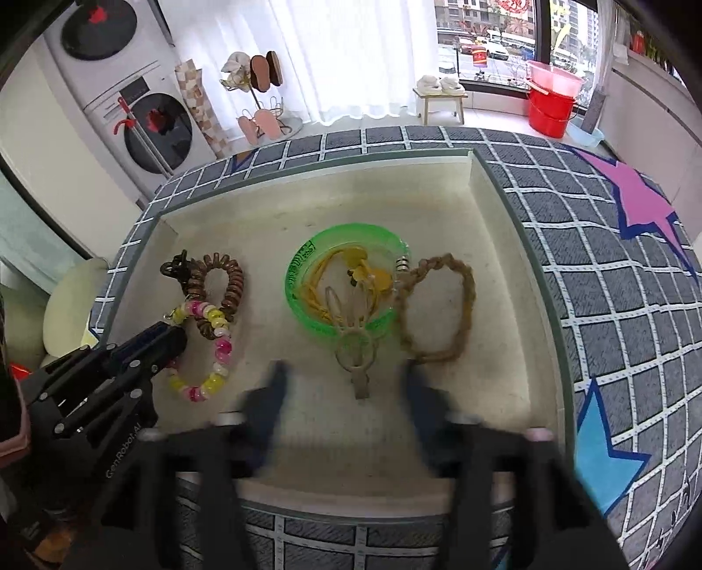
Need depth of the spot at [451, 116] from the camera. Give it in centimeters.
125 cm.

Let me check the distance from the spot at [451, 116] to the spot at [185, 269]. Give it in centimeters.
169 cm.

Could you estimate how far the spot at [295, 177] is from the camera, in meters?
0.19 m.

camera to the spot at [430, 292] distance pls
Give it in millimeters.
149 mm.

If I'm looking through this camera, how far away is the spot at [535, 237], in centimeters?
15 cm.

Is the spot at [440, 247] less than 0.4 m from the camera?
Yep.

